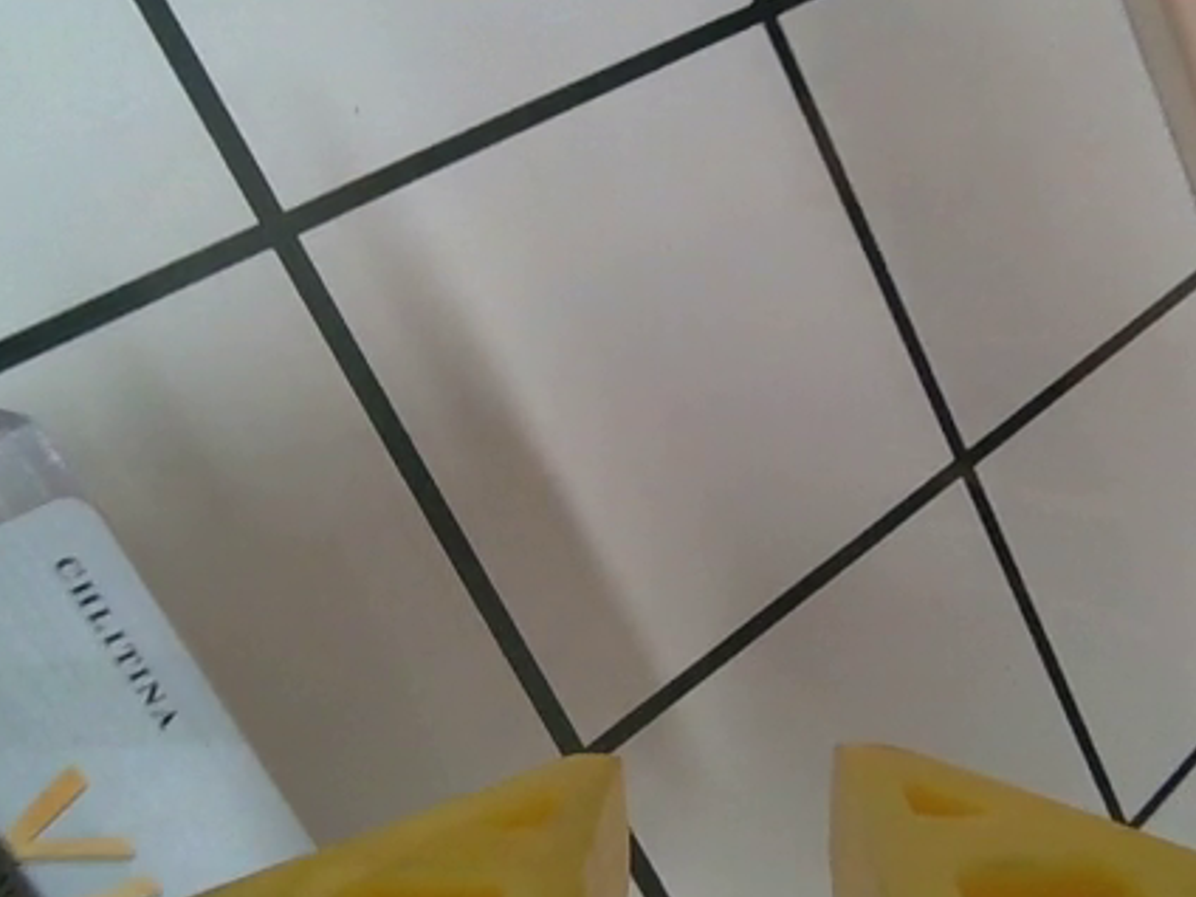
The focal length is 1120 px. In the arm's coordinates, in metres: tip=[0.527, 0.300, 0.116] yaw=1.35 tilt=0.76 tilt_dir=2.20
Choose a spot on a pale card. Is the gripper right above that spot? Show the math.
Pale card: pixel (43, 737)
Going straight down, the gripper lands at: (398, 666)
Gap right in the picture ≈ -0.049 m
Gap up in the picture ≈ 0.005 m (measured in the arm's xy plane; from this camera angle, the point appears below the landing spot)
Picture right, in the arm's axes = (cos(yaw), sin(yaw)) = (cos(1.35), sin(1.35)) = (0.219, 0.976)
Picture up, in the arm's axes = (-sin(yaw), cos(yaw)) = (-0.976, 0.219)
Move = gap right · picture right + gap up · picture up = -0.049 · (0.219, 0.976) + 0.005 · (-0.976, 0.219) = (-0.016, -0.047) m
New position = tip + move = (0.527, 0.300) + (-0.016, -0.047) = (0.511, 0.253) m
Distance to move = √((-0.016)² + (-0.047)²) = 0.050 m
Lined up (within 0.02 m)? 0.050 ≥ 0.02, so no
